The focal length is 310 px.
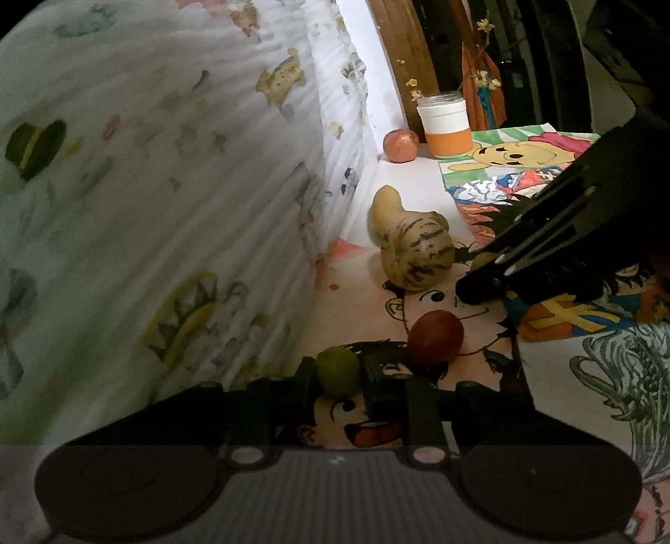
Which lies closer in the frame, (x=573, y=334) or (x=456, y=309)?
(x=573, y=334)

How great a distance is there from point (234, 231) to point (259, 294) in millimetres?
28

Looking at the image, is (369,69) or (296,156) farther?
(369,69)

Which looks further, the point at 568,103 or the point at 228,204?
the point at 568,103

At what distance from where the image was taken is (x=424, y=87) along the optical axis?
46.2 cm

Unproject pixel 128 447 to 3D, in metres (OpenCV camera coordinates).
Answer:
(-0.048, 0.036, 0.052)

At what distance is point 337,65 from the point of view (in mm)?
260

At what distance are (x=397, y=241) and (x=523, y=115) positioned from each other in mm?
1957

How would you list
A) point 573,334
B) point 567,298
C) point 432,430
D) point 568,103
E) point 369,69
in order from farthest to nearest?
point 568,103, point 369,69, point 567,298, point 573,334, point 432,430

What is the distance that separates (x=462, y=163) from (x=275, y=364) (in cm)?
43.5

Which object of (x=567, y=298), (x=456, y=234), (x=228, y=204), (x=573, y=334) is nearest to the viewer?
(x=228, y=204)

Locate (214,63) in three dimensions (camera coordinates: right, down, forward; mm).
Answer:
(-50, -90, 92)

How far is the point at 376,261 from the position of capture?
26.2 centimetres

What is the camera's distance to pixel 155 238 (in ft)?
0.244

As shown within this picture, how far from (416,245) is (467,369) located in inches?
3.31

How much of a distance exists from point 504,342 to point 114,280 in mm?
182

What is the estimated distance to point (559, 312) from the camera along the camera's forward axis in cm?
15.8

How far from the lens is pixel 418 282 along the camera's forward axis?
0.203 m

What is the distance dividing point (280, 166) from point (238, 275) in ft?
0.214

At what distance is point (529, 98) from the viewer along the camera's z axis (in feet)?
4.684

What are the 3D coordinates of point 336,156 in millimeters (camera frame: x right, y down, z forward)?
(-2, -118, 257)

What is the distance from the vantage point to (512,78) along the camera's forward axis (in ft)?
4.301

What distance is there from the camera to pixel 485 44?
83.5cm
